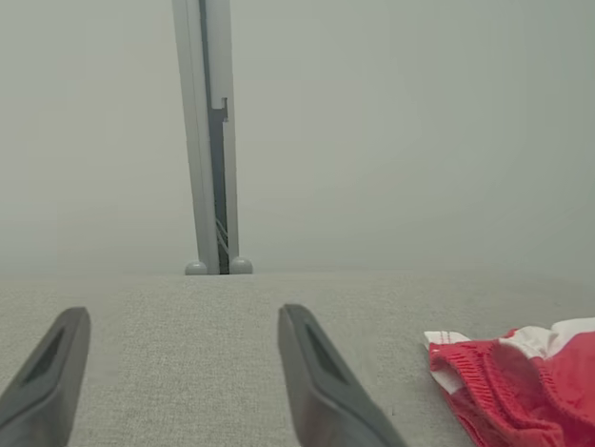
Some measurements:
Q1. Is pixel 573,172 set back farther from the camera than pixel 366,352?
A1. yes

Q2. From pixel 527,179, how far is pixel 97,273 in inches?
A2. The distance is about 27.1 in.

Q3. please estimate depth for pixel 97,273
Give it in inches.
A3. It's roughly 30.3 in from the lens.

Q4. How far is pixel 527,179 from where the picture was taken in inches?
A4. Pixel 527,179 sits about 31.2 in away.

